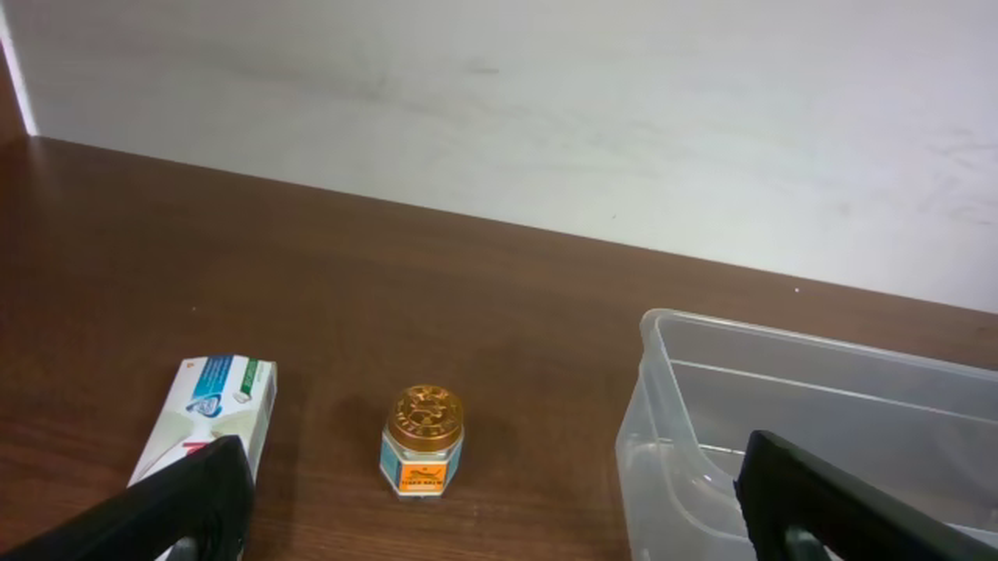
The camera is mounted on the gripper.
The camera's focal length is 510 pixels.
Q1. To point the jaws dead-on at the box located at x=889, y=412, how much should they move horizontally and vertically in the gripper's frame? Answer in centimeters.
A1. 24.5 to the right; 14.1 down

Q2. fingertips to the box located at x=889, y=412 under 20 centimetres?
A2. no

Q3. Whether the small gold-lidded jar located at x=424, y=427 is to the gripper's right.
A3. no

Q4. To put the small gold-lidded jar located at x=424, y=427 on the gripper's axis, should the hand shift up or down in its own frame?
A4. down

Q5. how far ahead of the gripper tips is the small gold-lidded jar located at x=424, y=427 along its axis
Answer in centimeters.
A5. 12.6

